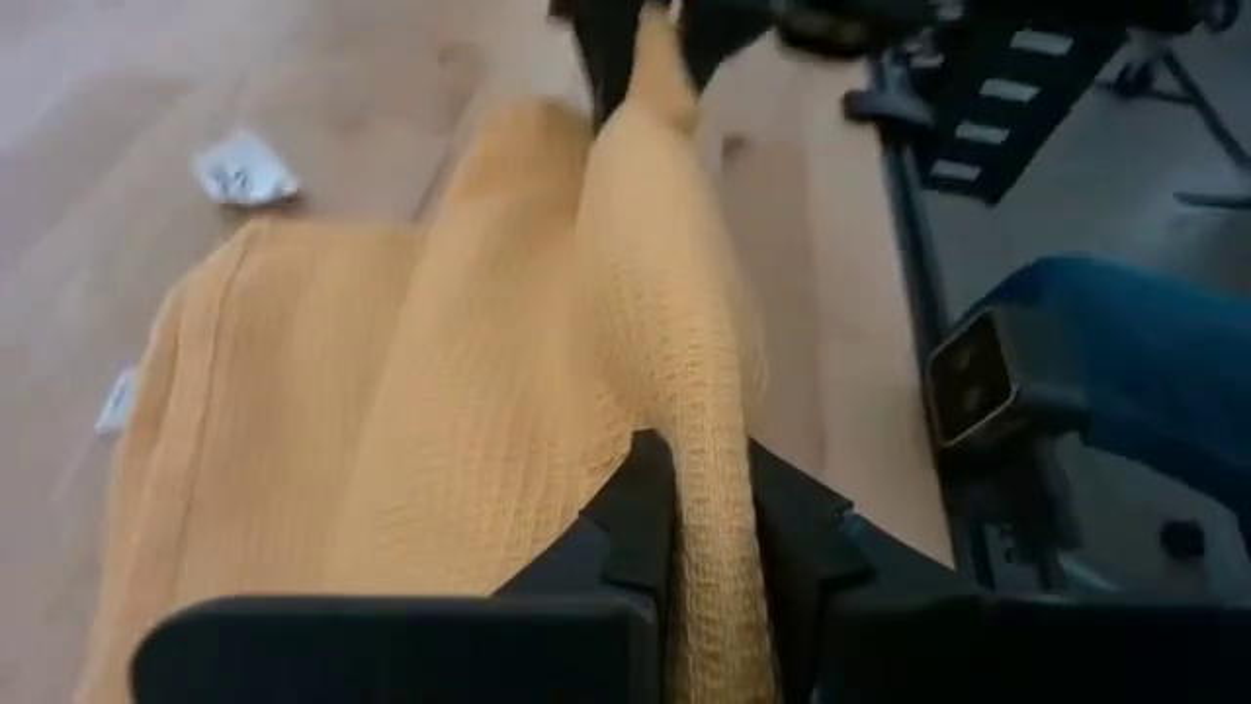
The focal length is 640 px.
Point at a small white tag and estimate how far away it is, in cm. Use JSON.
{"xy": [118, 399], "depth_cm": 23.0}
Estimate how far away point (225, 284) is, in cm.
24.8
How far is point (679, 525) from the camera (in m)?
0.084
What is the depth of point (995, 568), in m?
0.235
